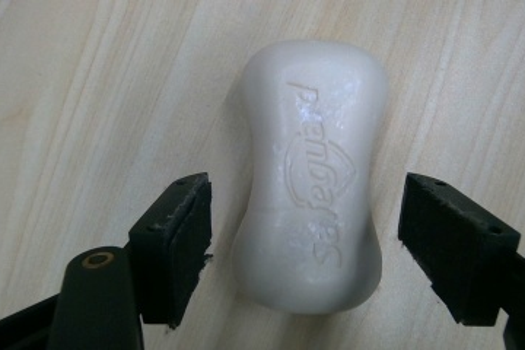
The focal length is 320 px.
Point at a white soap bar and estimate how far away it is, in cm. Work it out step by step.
Pixel: (306, 257)
Edges: (305, 313), (314, 42)
Apparent span = √((314 - 305)² + (313 - 42)²) = 271 px
True span ≈ 8.8 cm
Distance = focal length · true span / apparent span = 320 · 8.8 / 271 = 10.4 cm
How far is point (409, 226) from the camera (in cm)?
9.4
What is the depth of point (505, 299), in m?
0.067
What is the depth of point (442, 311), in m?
0.127
